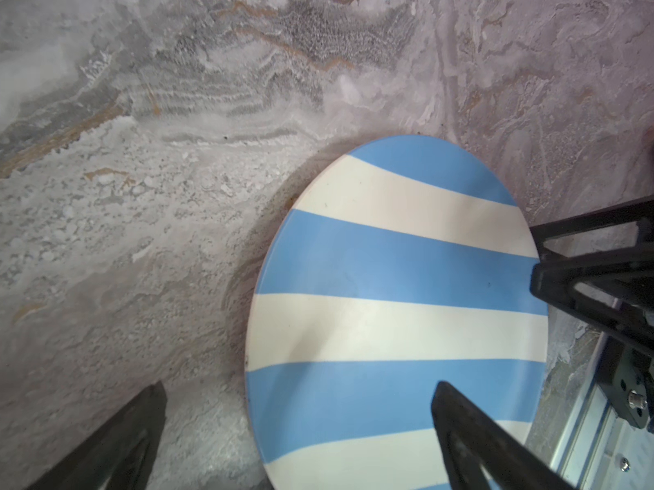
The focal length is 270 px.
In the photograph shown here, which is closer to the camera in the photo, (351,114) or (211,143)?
(211,143)

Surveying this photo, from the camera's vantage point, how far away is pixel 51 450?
3.46 inches

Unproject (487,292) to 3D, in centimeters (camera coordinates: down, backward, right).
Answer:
(2.8, -18.2, 9.7)

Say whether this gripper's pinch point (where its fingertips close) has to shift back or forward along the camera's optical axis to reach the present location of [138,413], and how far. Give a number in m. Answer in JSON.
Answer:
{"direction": "back", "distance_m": 0.021}

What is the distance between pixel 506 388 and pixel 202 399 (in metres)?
0.181

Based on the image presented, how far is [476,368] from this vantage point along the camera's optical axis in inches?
6.96

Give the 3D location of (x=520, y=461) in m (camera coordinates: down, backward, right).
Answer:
(0.046, -0.069, 0.043)

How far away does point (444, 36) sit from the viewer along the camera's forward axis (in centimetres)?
18.2

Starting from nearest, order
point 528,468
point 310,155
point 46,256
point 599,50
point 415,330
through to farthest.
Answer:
point 528,468 → point 46,256 → point 310,155 → point 415,330 → point 599,50

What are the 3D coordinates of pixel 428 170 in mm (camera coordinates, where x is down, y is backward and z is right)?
(-39, -161, 56)

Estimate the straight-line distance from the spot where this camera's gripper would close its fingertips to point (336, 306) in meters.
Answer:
0.048

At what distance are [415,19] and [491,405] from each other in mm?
224

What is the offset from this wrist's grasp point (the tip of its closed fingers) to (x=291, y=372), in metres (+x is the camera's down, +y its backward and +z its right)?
(0.004, -0.028, -0.006)

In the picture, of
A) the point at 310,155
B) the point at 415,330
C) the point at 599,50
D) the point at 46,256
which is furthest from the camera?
the point at 599,50

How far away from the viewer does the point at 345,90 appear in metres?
0.147

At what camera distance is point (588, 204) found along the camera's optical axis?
0.841ft

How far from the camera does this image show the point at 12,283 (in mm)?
83

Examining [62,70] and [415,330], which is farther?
[415,330]

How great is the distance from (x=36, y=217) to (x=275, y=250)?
0.284 ft

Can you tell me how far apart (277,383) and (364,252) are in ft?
0.229

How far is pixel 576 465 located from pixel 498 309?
6.12 inches

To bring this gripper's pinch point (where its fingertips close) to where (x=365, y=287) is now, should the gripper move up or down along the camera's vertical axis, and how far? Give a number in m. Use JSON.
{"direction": "up", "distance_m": 0.029}

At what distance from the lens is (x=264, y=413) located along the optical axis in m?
0.115

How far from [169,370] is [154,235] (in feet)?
0.169

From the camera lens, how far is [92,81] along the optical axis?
95 millimetres

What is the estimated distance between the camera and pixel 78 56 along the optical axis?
0.093 meters

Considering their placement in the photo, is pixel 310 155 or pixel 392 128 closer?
pixel 310 155
